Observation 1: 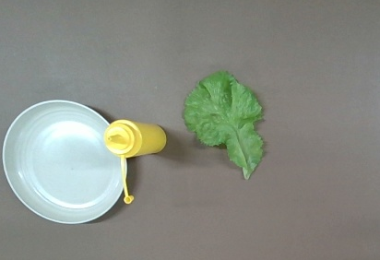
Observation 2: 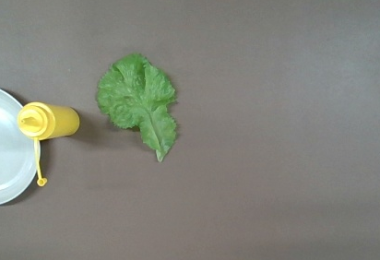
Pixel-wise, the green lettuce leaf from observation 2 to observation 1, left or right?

right

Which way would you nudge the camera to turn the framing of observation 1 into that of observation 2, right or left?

right

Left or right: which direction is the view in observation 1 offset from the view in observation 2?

left

